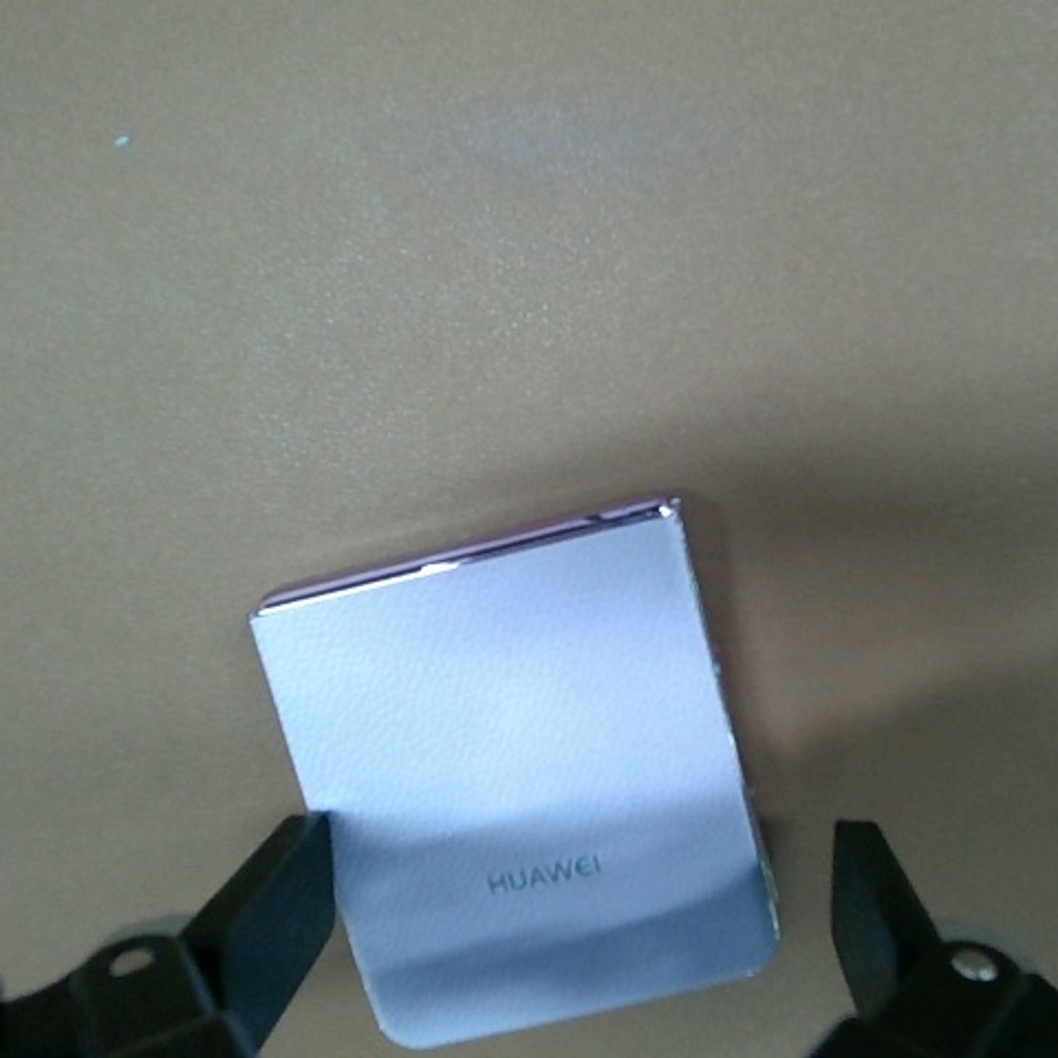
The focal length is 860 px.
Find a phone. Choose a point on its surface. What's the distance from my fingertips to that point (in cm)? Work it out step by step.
Where the fingertips would meet: pixel (590, 843), depth ~ 16.4 cm
Phone: pixel (521, 772), depth ~ 14.7 cm
Ahead = object depth - fingertip depth = 14.7 - 16.4 = -1.7 cm
Right of the fingertips ~ -1.1 cm
Down from the fingertips ~ -1.8 cm
Straight-line distance = sqrt(ahead**2 + right**2 + down**2) = sqrt((-1.7)**2 + (-1.1)**2 + (-1.8)**2) = 2.7 cm
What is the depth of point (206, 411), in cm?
15.5
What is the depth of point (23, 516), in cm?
15.9
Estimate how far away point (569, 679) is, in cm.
14.5
